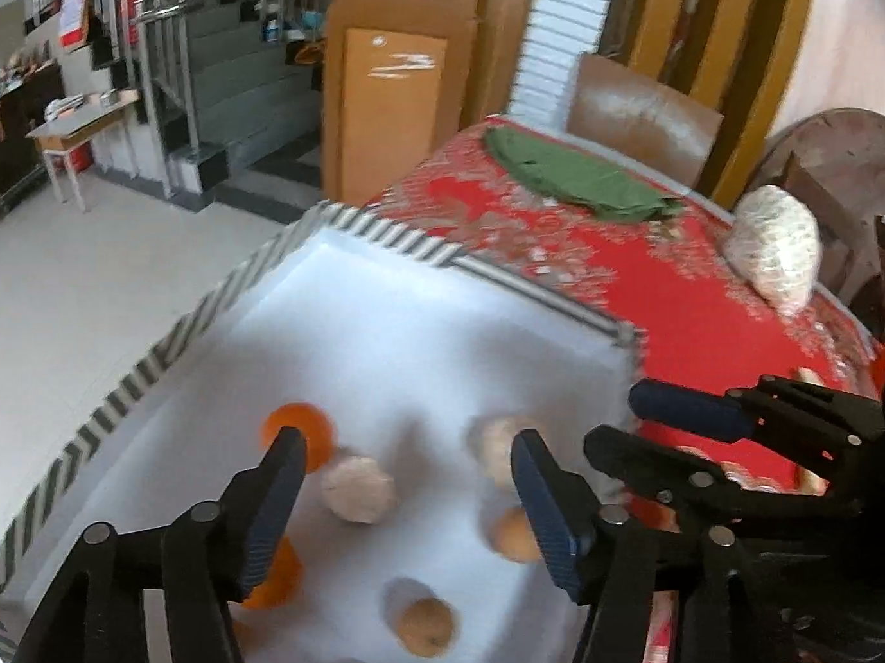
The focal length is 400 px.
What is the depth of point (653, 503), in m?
0.176
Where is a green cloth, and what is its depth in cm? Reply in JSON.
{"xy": [553, 169], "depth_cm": 38.9}
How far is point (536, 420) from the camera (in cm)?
20.2
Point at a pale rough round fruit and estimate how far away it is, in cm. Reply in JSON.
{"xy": [356, 488], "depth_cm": 15.4}
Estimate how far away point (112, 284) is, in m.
1.230
